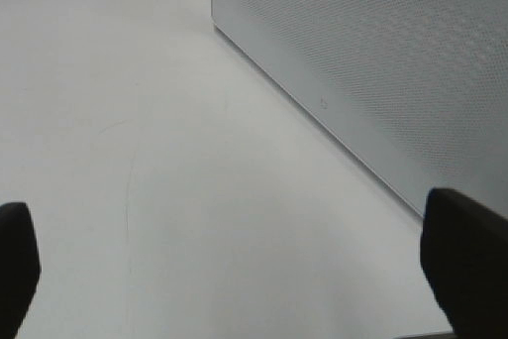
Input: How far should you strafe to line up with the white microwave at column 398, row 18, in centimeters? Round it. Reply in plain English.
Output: 11 centimeters right or so.
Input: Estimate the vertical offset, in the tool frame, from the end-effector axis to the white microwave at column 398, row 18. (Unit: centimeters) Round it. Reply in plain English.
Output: 2 centimeters up in the tool frame.
